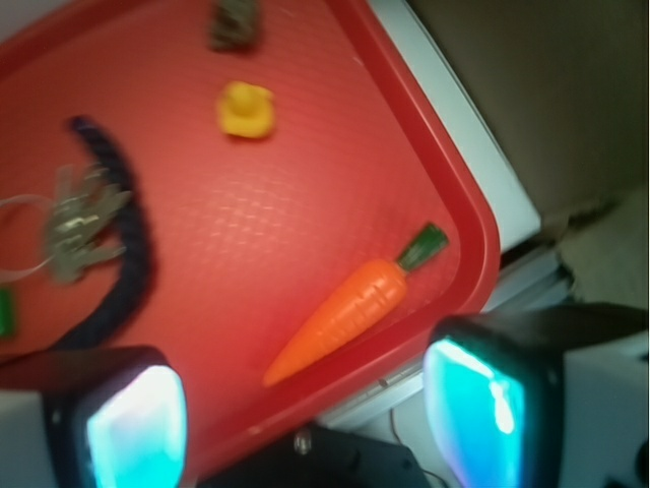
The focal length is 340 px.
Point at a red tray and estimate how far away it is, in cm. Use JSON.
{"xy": [262, 224], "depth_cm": 20.6}
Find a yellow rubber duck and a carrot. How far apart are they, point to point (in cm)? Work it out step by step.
Yellow rubber duck: pixel (245, 106), depth ≈ 19.4 cm
Carrot: pixel (376, 289), depth ≈ 18.2 cm
Offset in the image plane ≈ 12.9 cm
Depth offset = 19.4 - 18.2 = 1.2 cm
Total distance = √(offset in the image plane² + depth offset²) = √(12.9² + 1.2²) = 13.0 cm
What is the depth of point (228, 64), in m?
0.216
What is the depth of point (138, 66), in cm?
21.1
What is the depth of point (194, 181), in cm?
20.5
